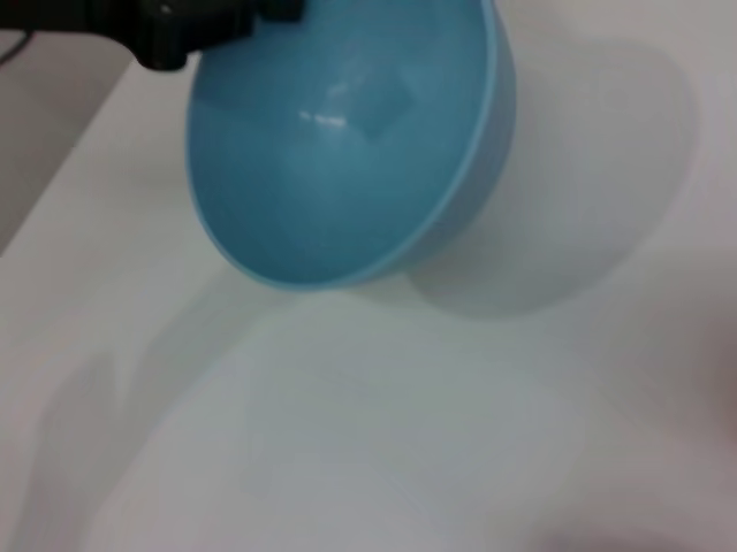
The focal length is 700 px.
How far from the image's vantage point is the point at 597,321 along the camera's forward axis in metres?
0.293

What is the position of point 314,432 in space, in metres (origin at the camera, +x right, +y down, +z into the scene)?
(-0.031, 0.078, 0.348)

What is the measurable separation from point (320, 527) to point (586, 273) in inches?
6.56

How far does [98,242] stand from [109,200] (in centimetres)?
4.1

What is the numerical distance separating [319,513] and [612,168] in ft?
0.683

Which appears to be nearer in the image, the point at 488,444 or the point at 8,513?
the point at 488,444

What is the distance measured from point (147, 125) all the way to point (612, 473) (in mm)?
481

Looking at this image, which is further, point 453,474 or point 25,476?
point 25,476

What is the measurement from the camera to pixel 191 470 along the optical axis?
38.3cm

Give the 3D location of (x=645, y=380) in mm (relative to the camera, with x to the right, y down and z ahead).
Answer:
(105, 40, 273)

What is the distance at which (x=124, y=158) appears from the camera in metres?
0.591

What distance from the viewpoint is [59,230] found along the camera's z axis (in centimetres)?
59.8

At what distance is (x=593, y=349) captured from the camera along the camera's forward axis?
11.37 inches

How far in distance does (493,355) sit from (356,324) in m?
0.082

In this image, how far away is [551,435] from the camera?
0.284 meters

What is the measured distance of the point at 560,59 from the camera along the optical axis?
1.188ft

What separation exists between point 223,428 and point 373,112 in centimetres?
18.8

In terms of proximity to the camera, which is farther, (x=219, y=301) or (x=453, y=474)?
(x=219, y=301)

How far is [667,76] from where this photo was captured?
32.1cm

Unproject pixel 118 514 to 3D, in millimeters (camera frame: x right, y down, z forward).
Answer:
(-146, 135, 399)

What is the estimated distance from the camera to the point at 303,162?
13.96 inches
